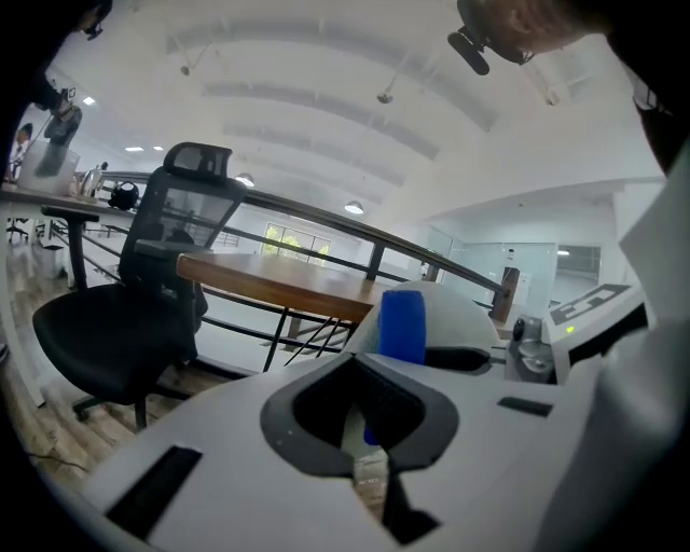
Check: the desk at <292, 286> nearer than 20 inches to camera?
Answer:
Yes.
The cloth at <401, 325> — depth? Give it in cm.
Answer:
13 centimetres.
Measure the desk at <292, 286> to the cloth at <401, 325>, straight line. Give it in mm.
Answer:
128 millimetres.
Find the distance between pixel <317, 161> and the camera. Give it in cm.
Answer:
391 centimetres.
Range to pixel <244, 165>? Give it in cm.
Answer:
419 centimetres.
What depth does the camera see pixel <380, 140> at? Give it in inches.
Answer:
114 inches.
